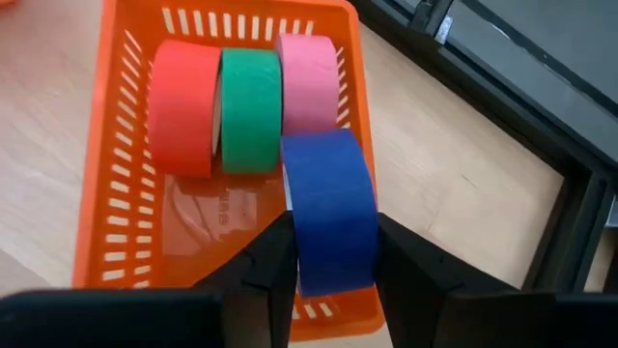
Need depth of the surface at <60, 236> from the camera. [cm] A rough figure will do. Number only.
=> 16
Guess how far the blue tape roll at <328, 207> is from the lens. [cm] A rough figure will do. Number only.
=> 9
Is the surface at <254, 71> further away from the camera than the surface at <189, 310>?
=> Yes.
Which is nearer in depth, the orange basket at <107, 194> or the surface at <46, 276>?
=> orange basket at <107, 194>
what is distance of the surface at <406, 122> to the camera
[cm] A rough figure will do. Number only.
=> 22
